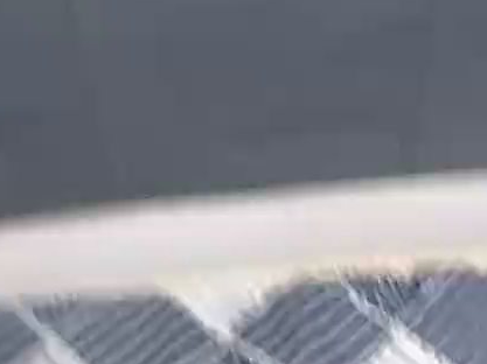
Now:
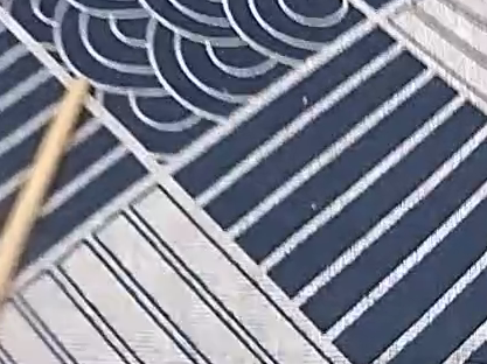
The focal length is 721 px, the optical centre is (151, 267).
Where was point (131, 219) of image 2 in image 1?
out of view
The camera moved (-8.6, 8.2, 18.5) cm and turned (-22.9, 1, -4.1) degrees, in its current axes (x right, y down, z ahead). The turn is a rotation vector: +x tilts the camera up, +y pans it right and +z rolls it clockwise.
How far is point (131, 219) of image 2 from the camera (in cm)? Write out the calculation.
Same point in image 1: out of view, so can't triangulate
Estimated depth ≈ 15.9 cm
